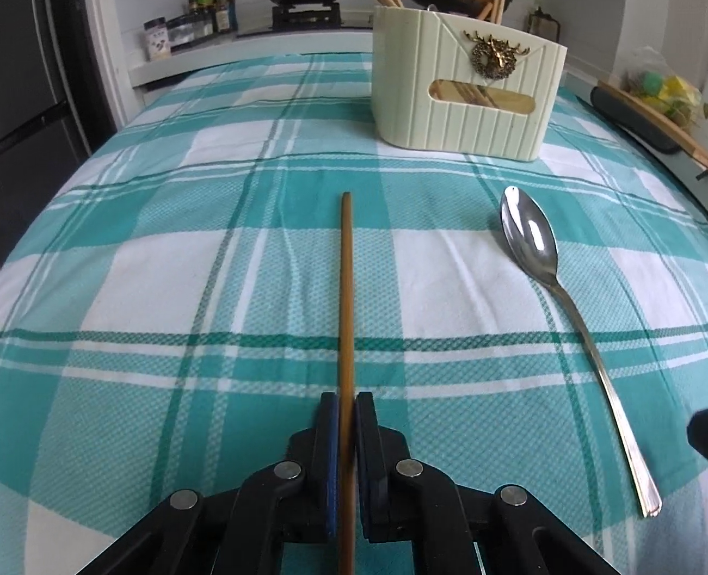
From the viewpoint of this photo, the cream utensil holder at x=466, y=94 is 0.228 metres away.
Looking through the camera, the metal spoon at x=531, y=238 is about 0.172 metres away.
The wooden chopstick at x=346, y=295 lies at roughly 0.158 metres from the camera.
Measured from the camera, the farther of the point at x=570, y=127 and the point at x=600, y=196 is the point at x=570, y=127.
